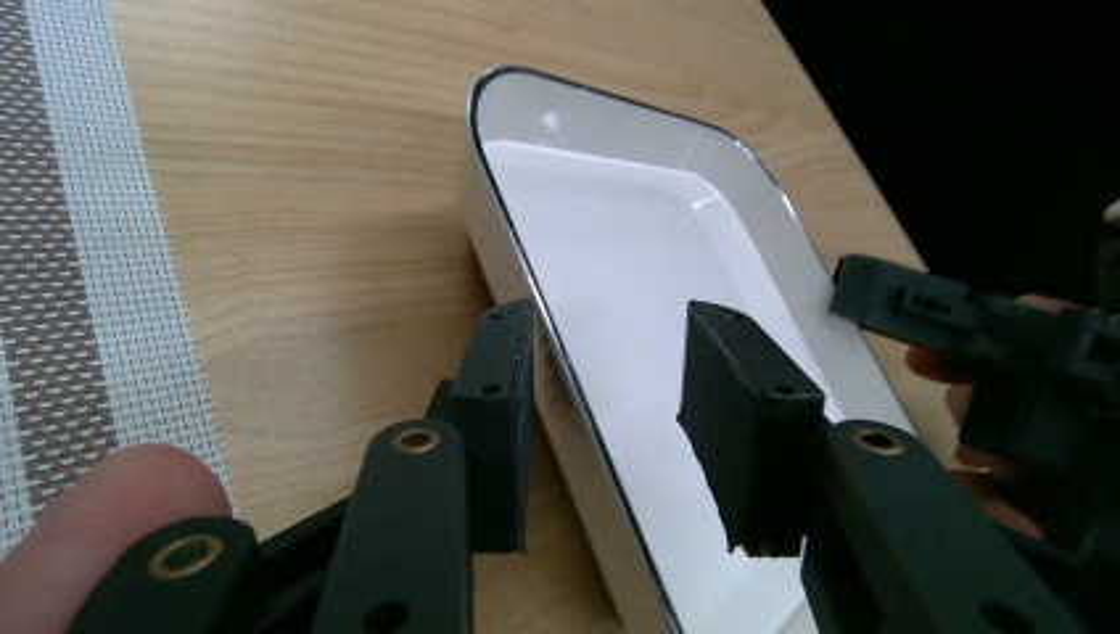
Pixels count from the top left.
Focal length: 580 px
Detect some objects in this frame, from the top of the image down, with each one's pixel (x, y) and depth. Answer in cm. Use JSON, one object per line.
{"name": "white enamel tray", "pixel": [611, 212], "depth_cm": 19.1}
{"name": "woven placemat", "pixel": [99, 355], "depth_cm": 10.0}

